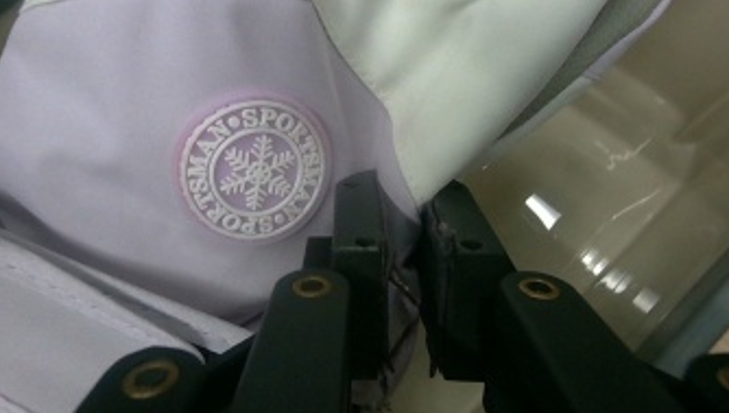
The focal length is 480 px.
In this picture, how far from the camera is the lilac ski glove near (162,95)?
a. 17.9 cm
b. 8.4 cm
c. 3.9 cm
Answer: b.
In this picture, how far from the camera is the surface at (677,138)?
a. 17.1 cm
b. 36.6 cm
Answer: a.
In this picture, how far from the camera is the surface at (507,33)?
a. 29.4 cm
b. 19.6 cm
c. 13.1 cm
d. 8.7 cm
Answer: d.
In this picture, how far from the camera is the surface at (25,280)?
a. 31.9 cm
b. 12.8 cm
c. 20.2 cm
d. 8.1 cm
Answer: d.
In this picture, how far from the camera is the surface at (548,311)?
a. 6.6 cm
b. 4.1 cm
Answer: a.
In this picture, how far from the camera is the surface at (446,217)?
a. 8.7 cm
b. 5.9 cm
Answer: a.
